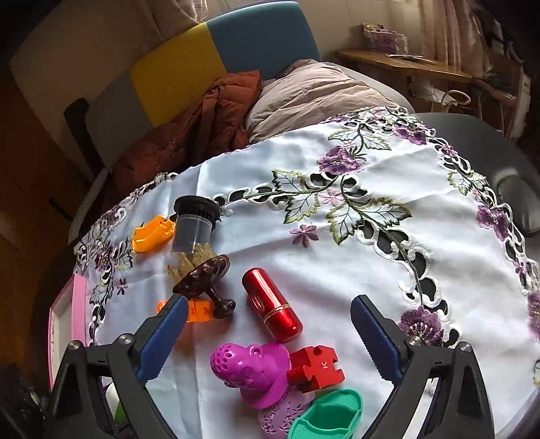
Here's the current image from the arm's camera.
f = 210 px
does the red notched block at (x=316, y=367) sit further than 2 in away from the lens
Yes or no?
Yes
does the red metal cylinder at (x=271, y=304) sit further than 8 in away from the lens
Yes or no?
No
does point (x=295, y=244) sit further than 20 in away from the lens
Yes or no?
No
